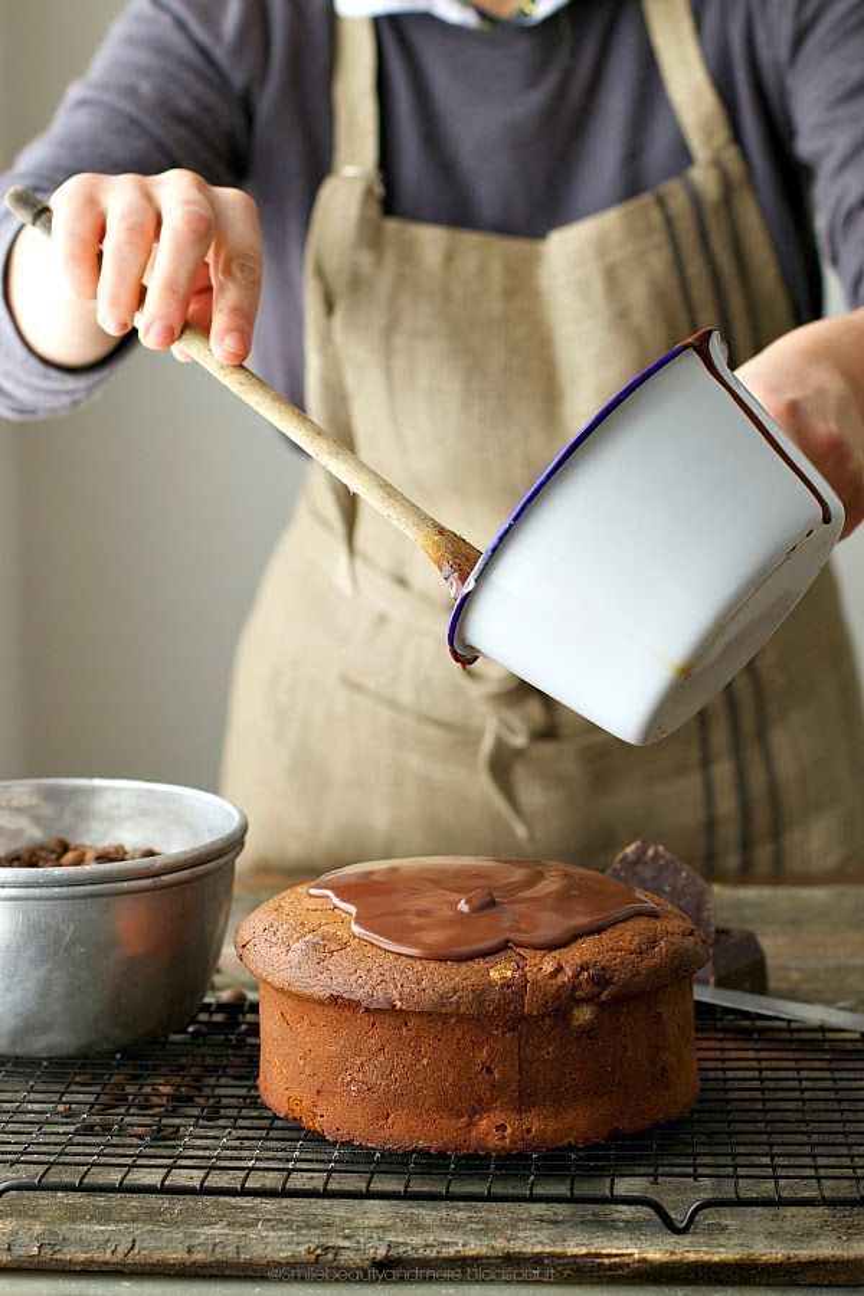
Prompt: Does the chocolate chunk seen at (667, 882) or the round brown cake sit farther from the camera?
Response: the chocolate chunk

Prompt: Nearer to camera: the spot at pixel (310, 100), or the blue rim of saucepan seen at (545, 483)?
Response: The blue rim of saucepan seen at (545, 483).

Prompt: I'd like to know the distance between the blue rim of saucepan seen at (545, 483) and the chocolate chunk seen at (667, 882).
Response: That's roughly 12.9 inches.

Prompt: Need to know the nearer one: the spot at pixel (766, 442) or the spot at pixel (280, 933).
Response: Closer: the spot at pixel (766, 442)

Prompt: What is the distance between the camera and the spot at pixel (490, 1064)?
Response: Depth: 36.9 inches.

Prompt: what is distance between the spot at pixel (490, 1064) and the round brown cake seen at (474, 1023)
Response: They're about 0.7 inches apart.

